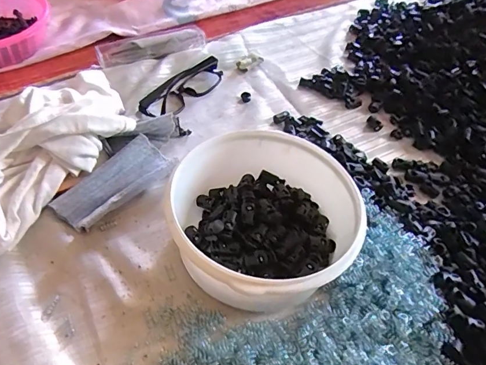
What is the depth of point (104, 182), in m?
0.402
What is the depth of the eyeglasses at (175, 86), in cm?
50.5
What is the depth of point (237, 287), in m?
0.319
